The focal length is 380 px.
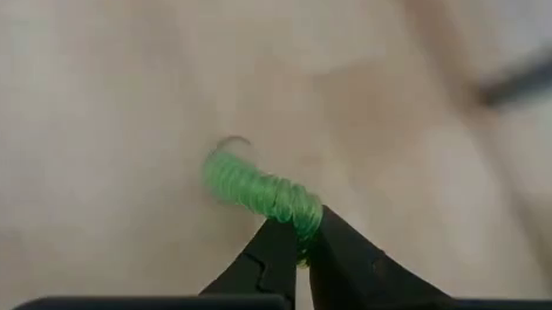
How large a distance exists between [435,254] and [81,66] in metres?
0.17

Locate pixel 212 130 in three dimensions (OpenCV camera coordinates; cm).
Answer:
(-2.5, -1.0, 15.0)

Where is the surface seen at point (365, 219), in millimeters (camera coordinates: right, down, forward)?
(38, 27, 163)

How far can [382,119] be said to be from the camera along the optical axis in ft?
0.58

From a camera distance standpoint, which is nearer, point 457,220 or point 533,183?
point 457,220

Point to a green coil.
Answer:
(257,191)

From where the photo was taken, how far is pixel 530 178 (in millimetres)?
200

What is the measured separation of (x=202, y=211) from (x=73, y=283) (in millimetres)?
48

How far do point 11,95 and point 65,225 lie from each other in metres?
0.05

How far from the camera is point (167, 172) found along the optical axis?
0.461 ft

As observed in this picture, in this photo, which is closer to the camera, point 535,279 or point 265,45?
point 265,45

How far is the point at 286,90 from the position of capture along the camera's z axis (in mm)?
164

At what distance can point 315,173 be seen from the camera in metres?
0.16

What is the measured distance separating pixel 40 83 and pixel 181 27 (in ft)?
0.18

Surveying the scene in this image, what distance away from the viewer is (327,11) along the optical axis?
0.18 metres

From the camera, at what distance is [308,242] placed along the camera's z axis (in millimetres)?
91

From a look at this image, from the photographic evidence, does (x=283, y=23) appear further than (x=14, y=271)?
Yes

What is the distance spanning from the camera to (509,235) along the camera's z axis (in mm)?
187
